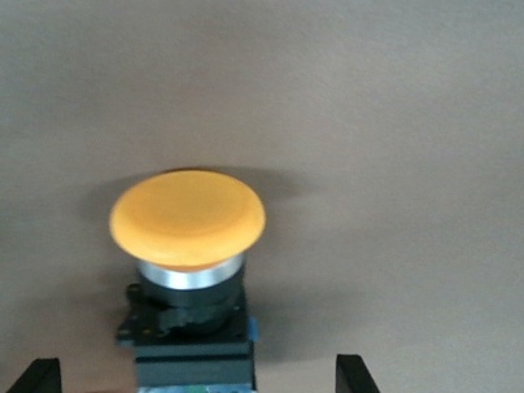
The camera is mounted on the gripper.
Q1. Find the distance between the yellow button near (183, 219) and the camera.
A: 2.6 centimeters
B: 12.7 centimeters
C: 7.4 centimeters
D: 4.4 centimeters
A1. B

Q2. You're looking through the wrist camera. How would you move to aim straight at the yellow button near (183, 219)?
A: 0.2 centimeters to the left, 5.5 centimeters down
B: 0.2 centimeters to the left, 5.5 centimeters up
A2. B

